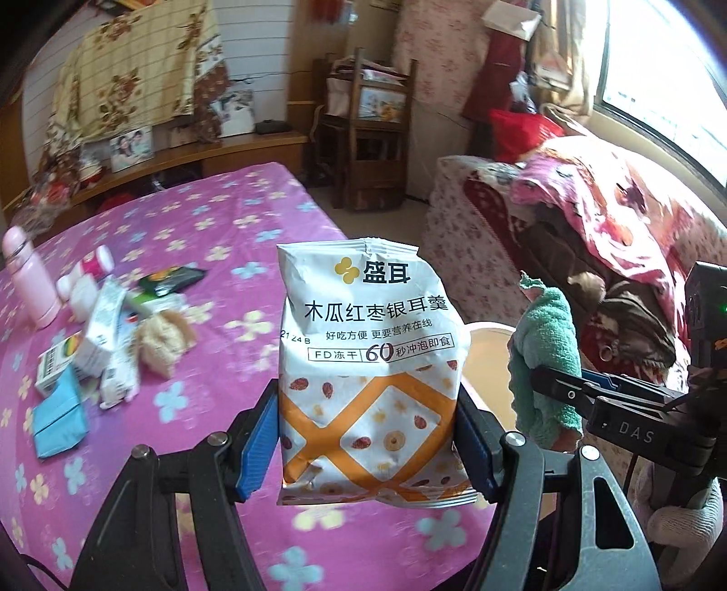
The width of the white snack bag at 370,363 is 6.7cm.
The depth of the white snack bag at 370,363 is 10.0cm.
